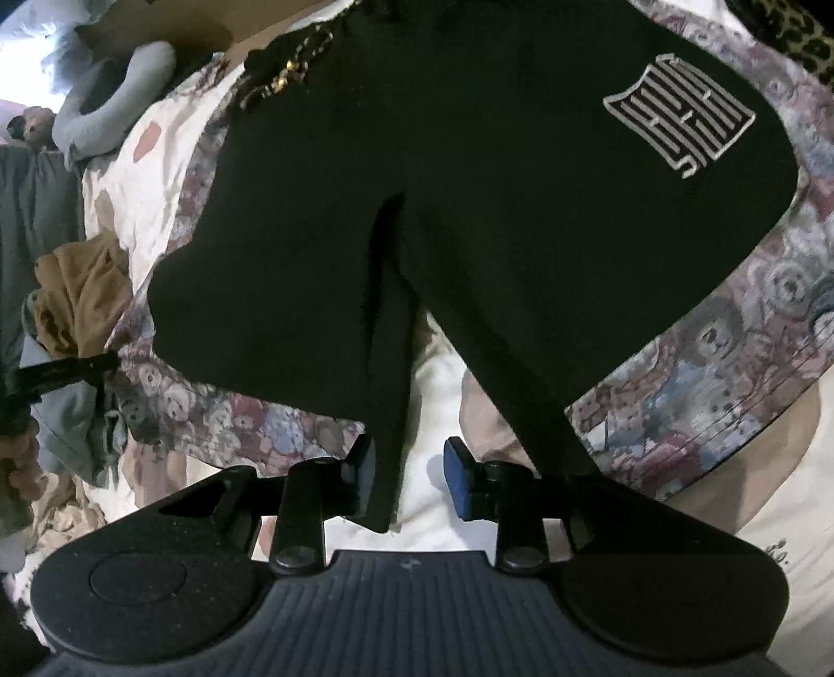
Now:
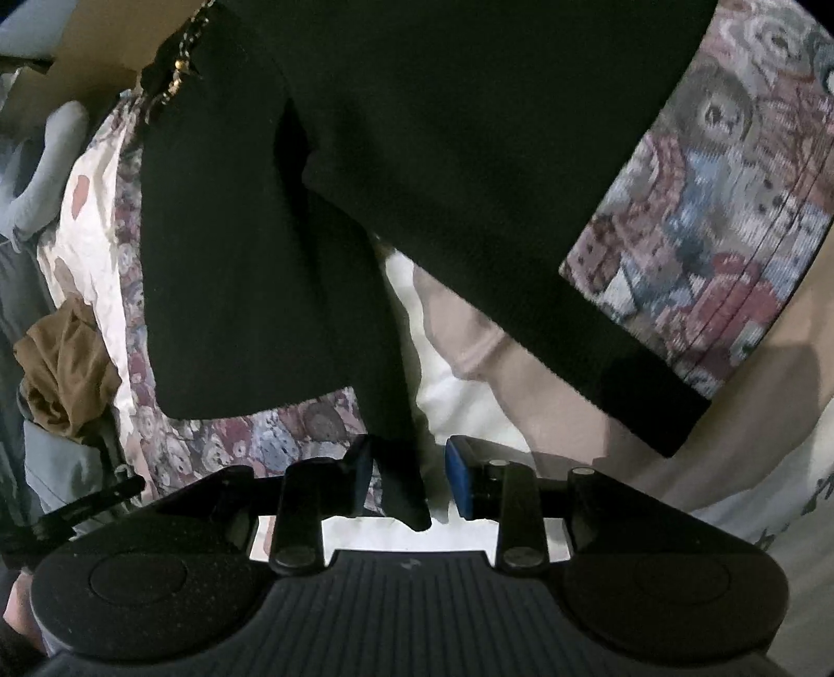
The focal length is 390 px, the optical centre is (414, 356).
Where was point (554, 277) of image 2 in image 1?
[559, 414]
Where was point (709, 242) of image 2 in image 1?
[668, 421]
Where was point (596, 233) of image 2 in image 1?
[597, 394]
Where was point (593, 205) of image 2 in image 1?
[602, 376]
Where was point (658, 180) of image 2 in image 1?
[650, 372]
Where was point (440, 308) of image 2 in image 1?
[475, 405]
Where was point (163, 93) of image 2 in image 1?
[266, 86]
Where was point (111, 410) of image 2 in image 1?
[117, 355]
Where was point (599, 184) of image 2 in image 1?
[611, 362]
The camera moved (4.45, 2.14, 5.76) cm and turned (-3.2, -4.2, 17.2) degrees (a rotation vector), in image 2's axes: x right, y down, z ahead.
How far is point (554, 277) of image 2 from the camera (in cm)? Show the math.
Match in image 1: (559, 414)
Lens distortion: too large to triangulate
Depth by eye ≈ 12.8 cm
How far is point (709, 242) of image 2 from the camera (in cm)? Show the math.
Match in image 1: (668, 421)
Lens distortion: too large to triangulate
Depth by eye ≈ 9.9 cm
